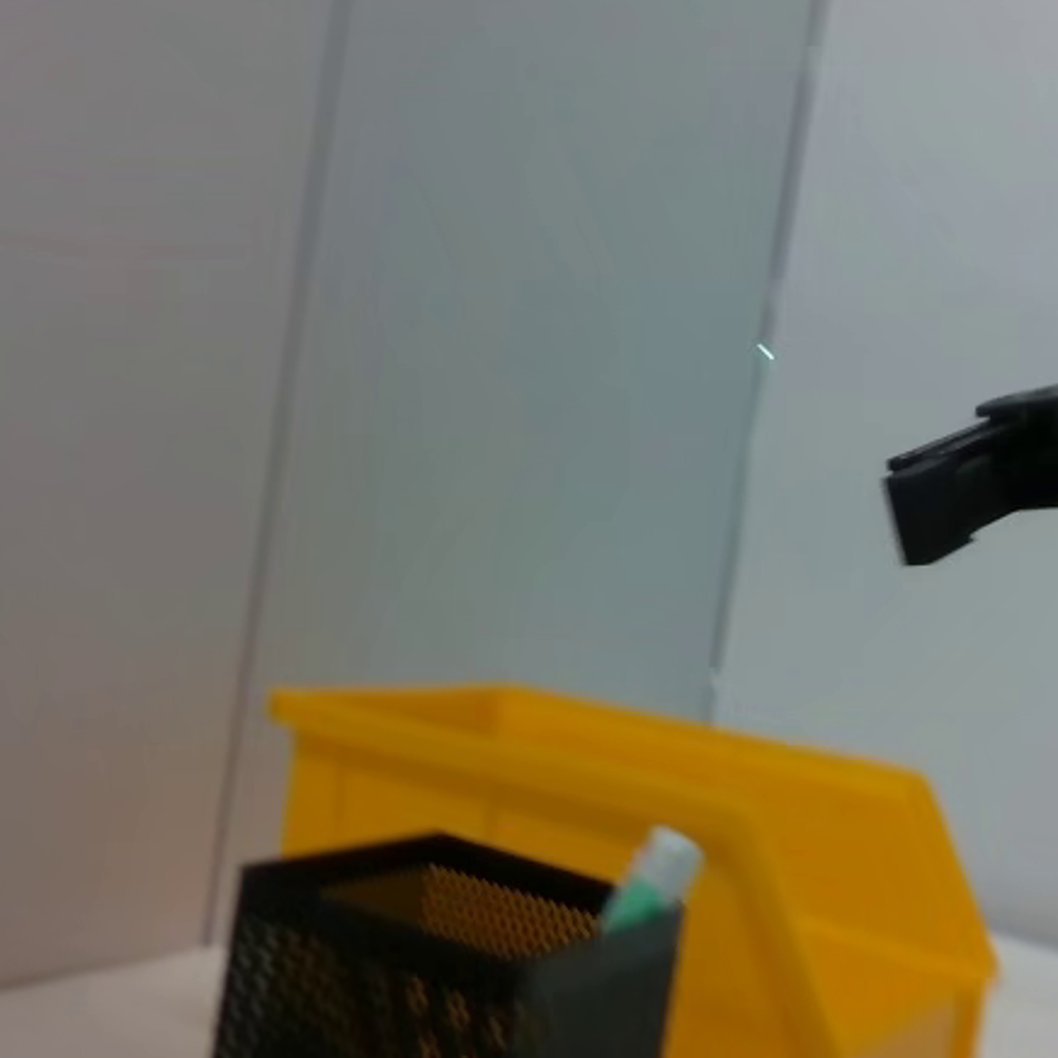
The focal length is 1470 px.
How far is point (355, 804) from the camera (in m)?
0.486
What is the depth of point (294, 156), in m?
0.591
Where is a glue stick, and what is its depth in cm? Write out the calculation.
Position in the image: (651, 874)
Edge pixels: (633, 925), (682, 836)
Apparent size = √((682 − 633)² + (925 − 836)²) = 102 px
Physical size ≈ 2.2 cm
Depth = focal length × physical size / apparent size = 1470 × 2.2 / 102 = 31.7 cm
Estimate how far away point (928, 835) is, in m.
0.508
